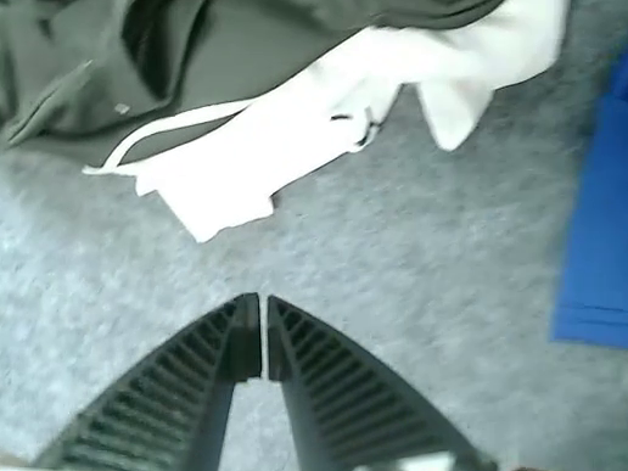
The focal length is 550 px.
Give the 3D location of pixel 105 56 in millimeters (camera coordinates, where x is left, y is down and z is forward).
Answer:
(76, -65, 195)

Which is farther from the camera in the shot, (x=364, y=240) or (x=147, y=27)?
(x=364, y=240)

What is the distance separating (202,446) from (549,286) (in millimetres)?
199

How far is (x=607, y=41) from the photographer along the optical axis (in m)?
0.228

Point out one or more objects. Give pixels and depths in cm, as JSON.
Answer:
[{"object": "white shirt", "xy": [304, 129], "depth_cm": 22.2}]

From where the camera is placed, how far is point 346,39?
0.196 metres

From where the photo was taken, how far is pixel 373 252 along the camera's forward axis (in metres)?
0.256

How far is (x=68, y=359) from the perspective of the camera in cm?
28.9

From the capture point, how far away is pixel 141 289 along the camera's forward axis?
0.907 ft

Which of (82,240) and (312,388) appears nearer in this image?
(312,388)

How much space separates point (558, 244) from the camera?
244 mm

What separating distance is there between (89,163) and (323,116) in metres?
0.100

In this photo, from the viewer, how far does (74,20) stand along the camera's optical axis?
0.724 feet

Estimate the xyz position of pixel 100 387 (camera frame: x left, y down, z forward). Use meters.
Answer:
(0.113, 0.080, 0.290)

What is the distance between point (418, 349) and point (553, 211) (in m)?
0.086

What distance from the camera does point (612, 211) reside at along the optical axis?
23.9 cm

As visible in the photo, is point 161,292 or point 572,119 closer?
point 572,119

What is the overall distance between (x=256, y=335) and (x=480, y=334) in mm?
160
